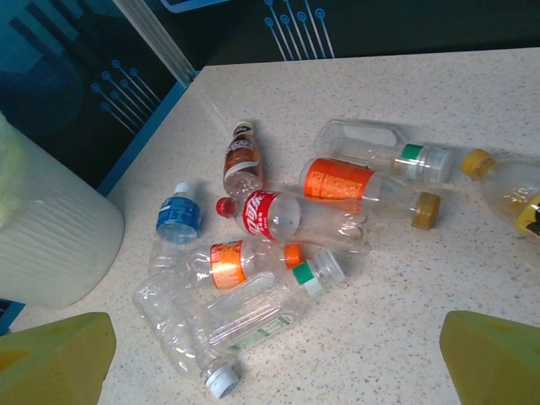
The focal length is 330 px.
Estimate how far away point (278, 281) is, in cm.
36.0
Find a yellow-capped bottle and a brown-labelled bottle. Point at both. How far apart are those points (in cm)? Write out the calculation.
Yellow-capped bottle: pixel (506, 181), depth ≈ 30.9 cm
Brown-labelled bottle: pixel (240, 156), depth ≈ 48.0 cm
Gap in the image plane ≈ 27.1 cm
Depth gap = 48.0 − 30.9 = 17.1 cm
Total distance = √(gap in the image plane² + depth gap²) = √(27.1² + 17.1²) = 32.0 cm
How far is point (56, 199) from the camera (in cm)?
48.4
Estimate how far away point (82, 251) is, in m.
0.53
